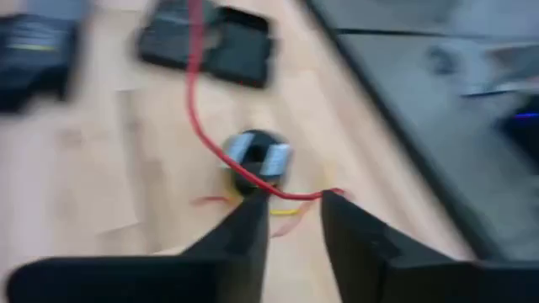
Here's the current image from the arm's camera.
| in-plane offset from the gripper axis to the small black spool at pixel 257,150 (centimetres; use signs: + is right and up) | -2.5, -4.3 |
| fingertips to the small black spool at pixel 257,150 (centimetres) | 18.2 |
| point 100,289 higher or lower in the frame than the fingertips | lower |
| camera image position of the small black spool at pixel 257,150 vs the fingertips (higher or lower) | higher |
